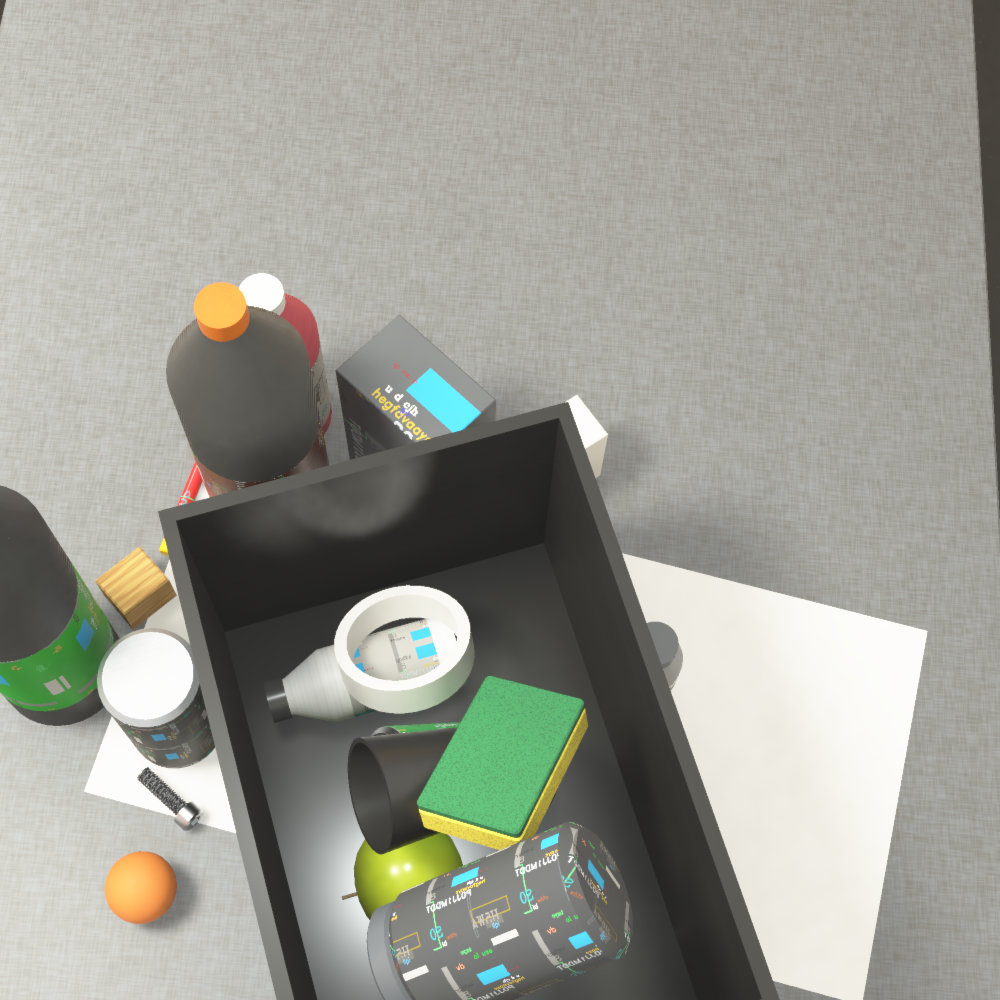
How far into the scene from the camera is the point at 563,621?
120.1 cm

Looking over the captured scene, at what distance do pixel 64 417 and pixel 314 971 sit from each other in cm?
45.9

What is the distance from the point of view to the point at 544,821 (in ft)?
3.758

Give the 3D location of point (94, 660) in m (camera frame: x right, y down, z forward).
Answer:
(-0.272, 0.108, 1.109)

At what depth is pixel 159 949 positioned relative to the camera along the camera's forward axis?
1.111m

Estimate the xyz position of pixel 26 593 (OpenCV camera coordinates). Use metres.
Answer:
(-0.275, 0.054, 0.960)

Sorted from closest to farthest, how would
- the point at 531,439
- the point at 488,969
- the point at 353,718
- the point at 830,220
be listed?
the point at 488,969, the point at 531,439, the point at 353,718, the point at 830,220

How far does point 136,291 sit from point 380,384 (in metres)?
0.300

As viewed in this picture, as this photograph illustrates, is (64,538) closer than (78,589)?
No

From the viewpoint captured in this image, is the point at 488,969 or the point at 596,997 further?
the point at 596,997

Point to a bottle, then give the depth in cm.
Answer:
(244, 393), 98.5 cm

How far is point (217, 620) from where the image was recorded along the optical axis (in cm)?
114.1

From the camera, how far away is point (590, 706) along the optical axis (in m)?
1.177

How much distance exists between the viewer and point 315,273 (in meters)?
1.312

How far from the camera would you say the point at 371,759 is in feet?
3.338

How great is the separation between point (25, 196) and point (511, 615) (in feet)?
1.734

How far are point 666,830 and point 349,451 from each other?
14.83 inches

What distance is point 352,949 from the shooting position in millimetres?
1110

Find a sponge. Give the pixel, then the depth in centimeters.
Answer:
(503, 764), 96.6 centimeters
